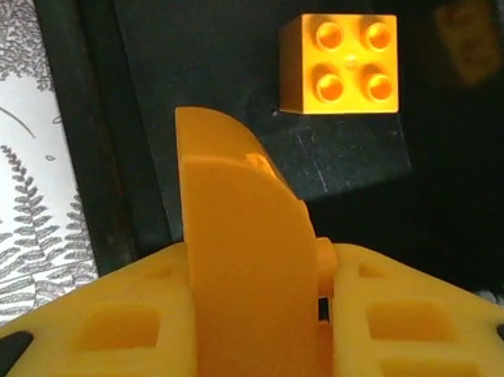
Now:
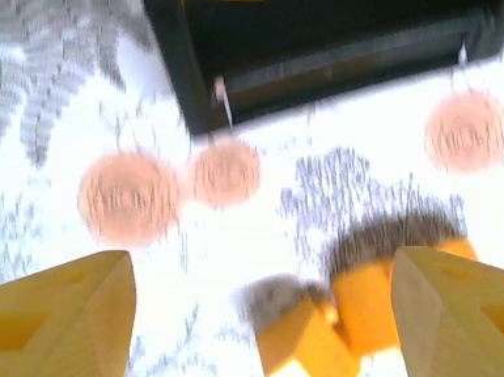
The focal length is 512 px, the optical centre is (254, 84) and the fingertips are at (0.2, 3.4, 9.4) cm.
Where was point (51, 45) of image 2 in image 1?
[22, 285]
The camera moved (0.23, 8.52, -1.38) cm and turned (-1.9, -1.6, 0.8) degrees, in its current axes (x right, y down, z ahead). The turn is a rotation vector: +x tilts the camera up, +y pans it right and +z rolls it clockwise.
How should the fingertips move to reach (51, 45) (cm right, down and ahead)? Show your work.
In image 1: (22, 285)
Lens distortion: small
Corrected for the turn = (22, 285) rotated by (1.9, 1.6, -0.8) degrees = (44, 266)
Shift in y = 266 - 45 = 221 px
Pixels from centre = 266 - 84 = 182 px
Depth = (focal length * move down - pixels from centre * move ahead) / shift = (512 * 8.52 - 182 * (-1.38)) / 221 = (4362.24 - (-251.16)) / 221 = 4613.4 / 221 = 20.9 cm
Right of the camera = (x - centre x) * depth / focal length = (51 - 254) * 20.9 / 512 = -8.3 cm
Down from the camera = (y - centre y) * depth / focal length = (45 - 84) * 20.9 / 512 = -1.6 cm
From the fingertips = (right, down, depth) - fingertips = (-8.3, -1.6, 20.9) - (0.2, 3.4, 9.4) = (-8.5, -5.0, 11.5) cm
If I closed now, would that point be between the fingertips? no
